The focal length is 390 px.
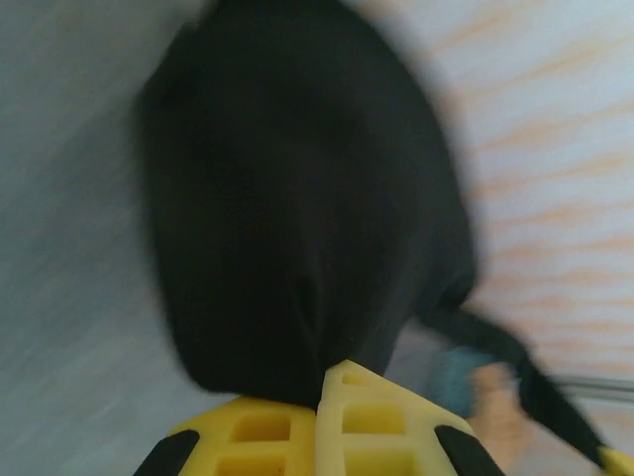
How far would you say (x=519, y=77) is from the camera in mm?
420

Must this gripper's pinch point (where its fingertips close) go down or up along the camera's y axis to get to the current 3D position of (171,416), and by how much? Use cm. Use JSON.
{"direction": "down", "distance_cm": 13.7}

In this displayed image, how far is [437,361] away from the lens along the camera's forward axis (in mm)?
796

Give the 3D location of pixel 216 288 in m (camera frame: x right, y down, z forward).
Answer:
(-0.028, 0.015, 0.115)

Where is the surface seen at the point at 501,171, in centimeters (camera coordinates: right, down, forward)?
(25.3, -9.0, 51.7)

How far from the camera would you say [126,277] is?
0.361 metres

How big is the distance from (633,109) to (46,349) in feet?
1.967

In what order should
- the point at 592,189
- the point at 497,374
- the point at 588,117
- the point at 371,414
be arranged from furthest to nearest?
the point at 497,374, the point at 592,189, the point at 588,117, the point at 371,414

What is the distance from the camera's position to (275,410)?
71 millimetres

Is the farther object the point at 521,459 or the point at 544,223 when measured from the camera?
the point at 521,459

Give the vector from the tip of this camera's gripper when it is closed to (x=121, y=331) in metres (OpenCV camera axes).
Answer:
(-0.175, 0.050, 0.259)

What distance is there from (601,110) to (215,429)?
509mm

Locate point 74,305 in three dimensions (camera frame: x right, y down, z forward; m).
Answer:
(-0.201, 0.057, 0.327)

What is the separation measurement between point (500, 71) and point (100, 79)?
413mm

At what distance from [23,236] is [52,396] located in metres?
0.129

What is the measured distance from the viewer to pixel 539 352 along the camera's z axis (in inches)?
31.85

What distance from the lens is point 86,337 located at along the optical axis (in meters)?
0.331

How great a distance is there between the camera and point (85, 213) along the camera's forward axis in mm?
343

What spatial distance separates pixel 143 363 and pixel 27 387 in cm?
9.0

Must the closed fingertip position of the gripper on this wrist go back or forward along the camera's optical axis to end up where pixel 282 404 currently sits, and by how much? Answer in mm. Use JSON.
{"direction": "back", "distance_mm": 20}

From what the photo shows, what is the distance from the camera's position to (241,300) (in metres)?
0.108

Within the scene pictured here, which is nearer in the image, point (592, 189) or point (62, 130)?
point (62, 130)

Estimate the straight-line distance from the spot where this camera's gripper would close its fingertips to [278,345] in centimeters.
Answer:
1.3

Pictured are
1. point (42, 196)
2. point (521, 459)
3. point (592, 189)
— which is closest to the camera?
point (42, 196)

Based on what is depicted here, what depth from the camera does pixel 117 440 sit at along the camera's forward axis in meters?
0.338

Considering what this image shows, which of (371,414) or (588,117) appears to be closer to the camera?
(371,414)

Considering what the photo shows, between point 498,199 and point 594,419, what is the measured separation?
1.838ft
